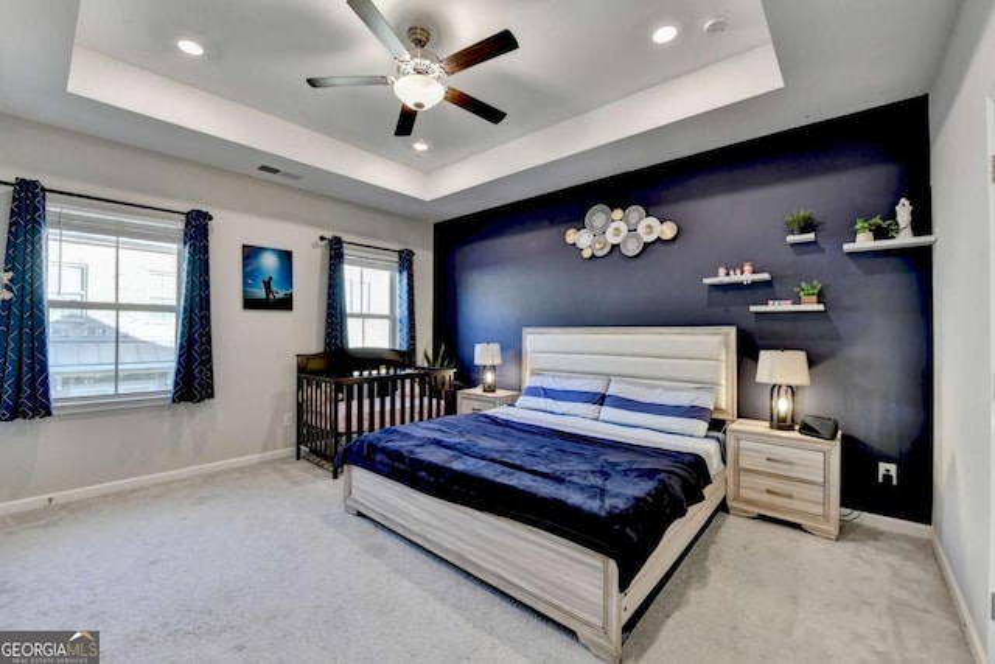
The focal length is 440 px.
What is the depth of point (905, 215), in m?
2.717
